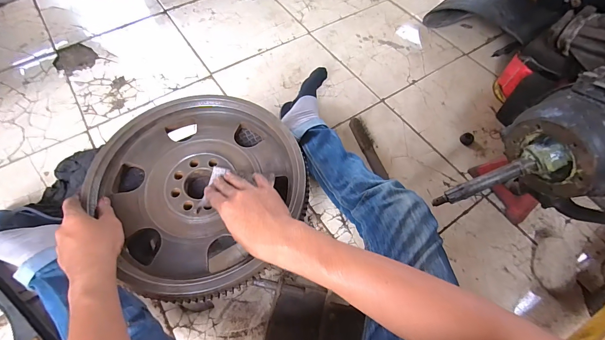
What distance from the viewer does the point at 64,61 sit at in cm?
102.6

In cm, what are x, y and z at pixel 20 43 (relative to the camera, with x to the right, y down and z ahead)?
(-98.4, -44.4, 104.9)

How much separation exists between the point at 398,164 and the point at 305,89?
33.4 cm

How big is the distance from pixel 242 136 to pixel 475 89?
85.8 centimetres

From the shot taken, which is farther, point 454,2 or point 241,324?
point 454,2

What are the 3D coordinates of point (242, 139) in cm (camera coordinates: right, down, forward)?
(-10.6, -5.4, 54.0)

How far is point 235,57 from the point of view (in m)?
1.051

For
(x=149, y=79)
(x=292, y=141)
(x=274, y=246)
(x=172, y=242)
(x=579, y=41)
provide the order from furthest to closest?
(x=149, y=79)
(x=579, y=41)
(x=292, y=141)
(x=172, y=242)
(x=274, y=246)

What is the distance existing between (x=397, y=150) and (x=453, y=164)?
162 millimetres

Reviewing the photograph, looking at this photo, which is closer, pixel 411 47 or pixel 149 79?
pixel 149 79

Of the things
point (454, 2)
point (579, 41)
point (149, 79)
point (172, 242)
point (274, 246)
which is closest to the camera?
point (274, 246)

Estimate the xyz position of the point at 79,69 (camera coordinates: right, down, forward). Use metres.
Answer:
(-0.745, -0.337, 1.010)

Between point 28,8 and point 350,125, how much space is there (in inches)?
50.94

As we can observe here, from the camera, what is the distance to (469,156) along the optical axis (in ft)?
2.923

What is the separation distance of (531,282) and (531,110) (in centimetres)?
43.5

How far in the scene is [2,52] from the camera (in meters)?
1.029

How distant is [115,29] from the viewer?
1.112 metres

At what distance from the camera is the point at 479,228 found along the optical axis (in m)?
0.792

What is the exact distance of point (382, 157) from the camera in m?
0.877

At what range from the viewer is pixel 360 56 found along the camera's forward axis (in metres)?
1.073

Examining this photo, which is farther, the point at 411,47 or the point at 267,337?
the point at 411,47

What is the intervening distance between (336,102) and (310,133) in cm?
22.7

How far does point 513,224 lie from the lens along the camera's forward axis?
0.801 meters
